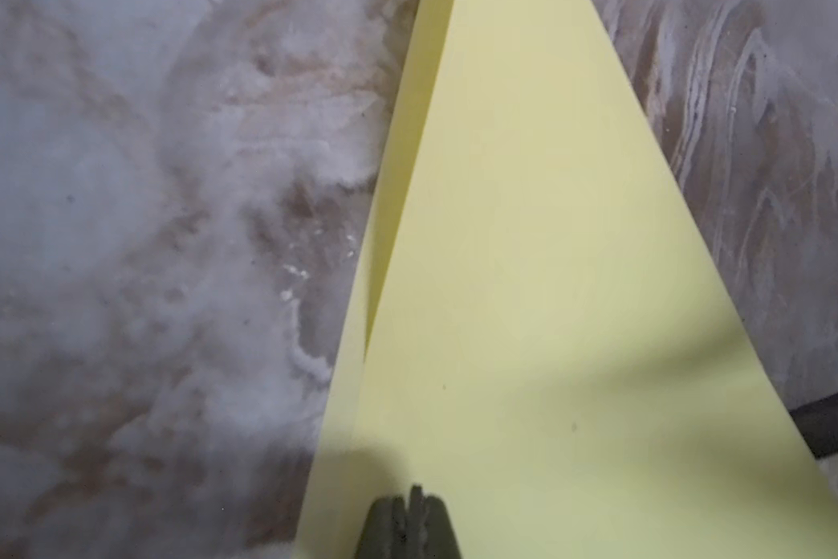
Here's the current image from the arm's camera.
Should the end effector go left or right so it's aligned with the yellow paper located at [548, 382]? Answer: right
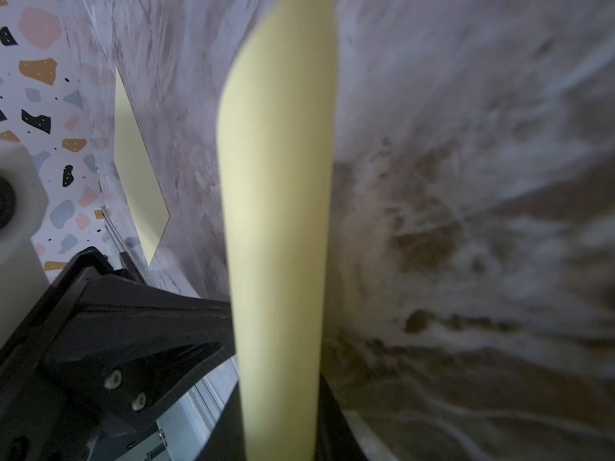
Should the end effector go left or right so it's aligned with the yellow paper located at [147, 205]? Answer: left
